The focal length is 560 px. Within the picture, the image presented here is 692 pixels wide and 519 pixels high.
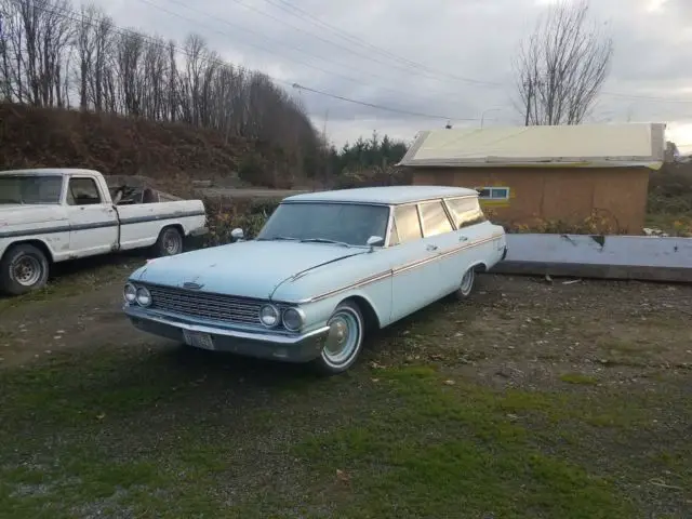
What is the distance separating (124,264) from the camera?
10312mm

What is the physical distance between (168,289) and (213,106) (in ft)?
149

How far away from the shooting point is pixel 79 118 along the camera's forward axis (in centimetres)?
3052

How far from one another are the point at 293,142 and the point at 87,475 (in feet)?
156

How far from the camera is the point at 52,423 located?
13.1 feet

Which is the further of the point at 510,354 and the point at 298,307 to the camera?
the point at 510,354

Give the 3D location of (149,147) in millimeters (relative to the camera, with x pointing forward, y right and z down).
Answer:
(34000, -11873, -6770)

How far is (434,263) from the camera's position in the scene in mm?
6004

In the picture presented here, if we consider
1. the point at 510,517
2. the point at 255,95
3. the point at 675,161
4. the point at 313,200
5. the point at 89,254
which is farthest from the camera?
the point at 255,95

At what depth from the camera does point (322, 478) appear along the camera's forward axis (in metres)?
3.24

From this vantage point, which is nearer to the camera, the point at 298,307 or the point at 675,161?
the point at 298,307

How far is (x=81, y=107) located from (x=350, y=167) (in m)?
17.3

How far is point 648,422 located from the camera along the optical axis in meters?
3.90

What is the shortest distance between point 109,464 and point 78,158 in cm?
2746

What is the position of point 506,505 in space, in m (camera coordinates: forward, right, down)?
(2.94, 0.84, 1.29)

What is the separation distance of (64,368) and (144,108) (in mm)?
39239

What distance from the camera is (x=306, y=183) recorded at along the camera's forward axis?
143 ft

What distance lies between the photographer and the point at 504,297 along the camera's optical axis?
7.68 metres

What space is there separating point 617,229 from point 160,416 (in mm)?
10688

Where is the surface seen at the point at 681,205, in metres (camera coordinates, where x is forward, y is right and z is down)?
(20.55, 12.27, -1.96)

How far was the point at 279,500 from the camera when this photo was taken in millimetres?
3043

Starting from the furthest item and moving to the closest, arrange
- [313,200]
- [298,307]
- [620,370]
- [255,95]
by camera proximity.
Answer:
[255,95], [313,200], [620,370], [298,307]

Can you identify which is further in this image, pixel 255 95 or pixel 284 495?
pixel 255 95
